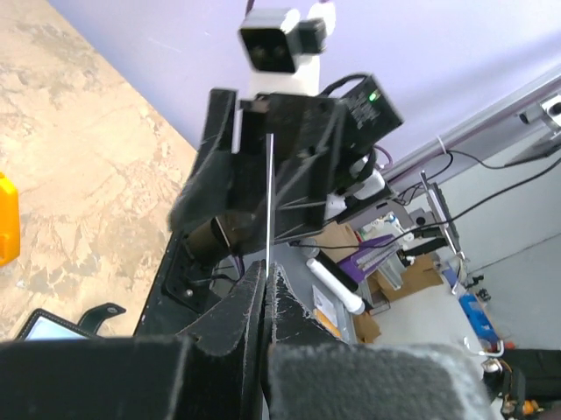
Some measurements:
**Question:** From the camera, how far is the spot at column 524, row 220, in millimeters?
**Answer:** about 2675 mm

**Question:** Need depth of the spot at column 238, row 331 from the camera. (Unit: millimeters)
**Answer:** about 76 mm

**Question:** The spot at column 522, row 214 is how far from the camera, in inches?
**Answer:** about 104.0 in

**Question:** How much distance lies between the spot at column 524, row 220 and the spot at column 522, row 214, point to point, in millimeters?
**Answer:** about 65 mm

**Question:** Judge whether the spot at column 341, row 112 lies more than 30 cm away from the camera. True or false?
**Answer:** false

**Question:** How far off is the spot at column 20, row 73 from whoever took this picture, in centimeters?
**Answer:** about 43.6 cm

